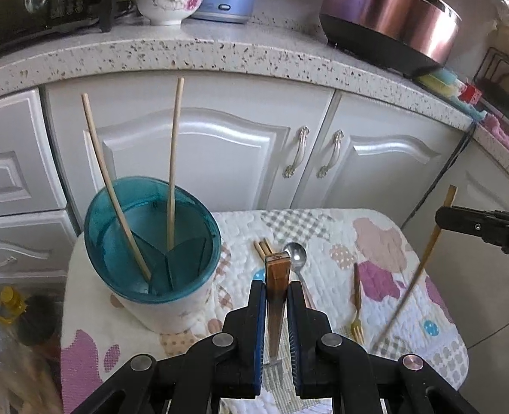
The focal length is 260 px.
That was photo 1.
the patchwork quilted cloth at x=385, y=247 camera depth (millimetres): 440
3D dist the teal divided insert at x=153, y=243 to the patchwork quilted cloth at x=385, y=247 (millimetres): 391
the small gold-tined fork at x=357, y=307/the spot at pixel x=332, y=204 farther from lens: spot at pixel x=332, y=204
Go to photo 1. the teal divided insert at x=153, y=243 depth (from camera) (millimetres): 265
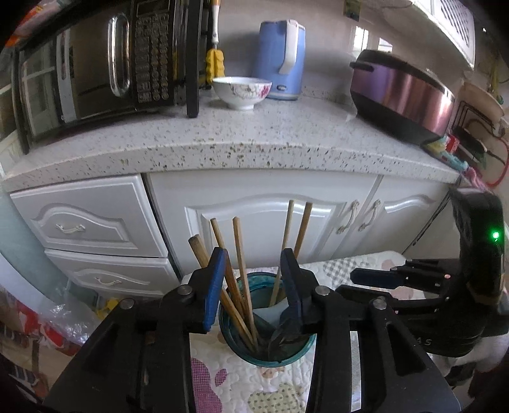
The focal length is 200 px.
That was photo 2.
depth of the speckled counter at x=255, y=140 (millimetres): 255
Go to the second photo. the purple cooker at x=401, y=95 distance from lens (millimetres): 328
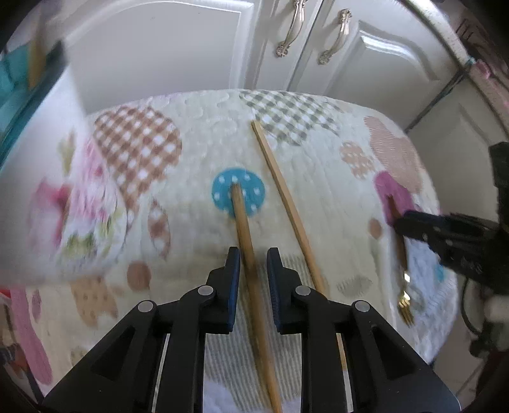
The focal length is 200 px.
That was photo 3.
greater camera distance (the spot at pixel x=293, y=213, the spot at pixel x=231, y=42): spot at pixel x=231, y=42
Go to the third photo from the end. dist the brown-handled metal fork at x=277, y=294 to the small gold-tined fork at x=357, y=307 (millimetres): 282
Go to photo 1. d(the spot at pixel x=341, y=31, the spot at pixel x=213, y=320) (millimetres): 606
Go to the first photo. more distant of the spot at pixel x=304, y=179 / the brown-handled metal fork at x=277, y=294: spot at pixel x=304, y=179
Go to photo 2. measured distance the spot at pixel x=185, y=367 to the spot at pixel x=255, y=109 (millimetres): 432
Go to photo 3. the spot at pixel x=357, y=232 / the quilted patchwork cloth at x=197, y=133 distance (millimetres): 168
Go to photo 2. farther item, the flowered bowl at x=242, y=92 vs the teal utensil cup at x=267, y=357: flowered bowl
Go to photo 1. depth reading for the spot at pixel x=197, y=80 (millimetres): 320
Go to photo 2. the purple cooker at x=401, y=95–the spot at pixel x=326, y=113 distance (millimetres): 225
